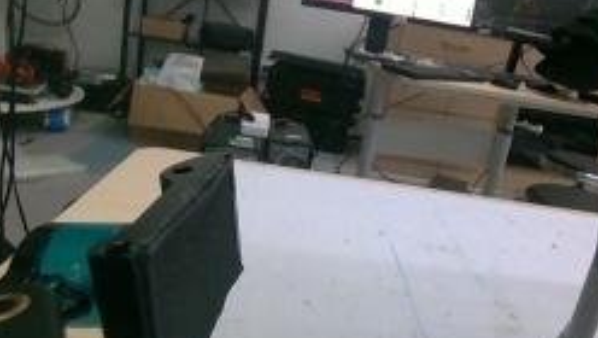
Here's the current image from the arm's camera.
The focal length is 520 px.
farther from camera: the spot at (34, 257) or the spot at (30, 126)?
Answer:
The spot at (30, 126).
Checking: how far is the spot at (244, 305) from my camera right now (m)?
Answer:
0.27 m.
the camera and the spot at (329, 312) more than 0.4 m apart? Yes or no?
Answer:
No.
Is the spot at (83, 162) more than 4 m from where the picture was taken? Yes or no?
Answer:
No.
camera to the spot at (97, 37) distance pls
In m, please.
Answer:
3.20 m.
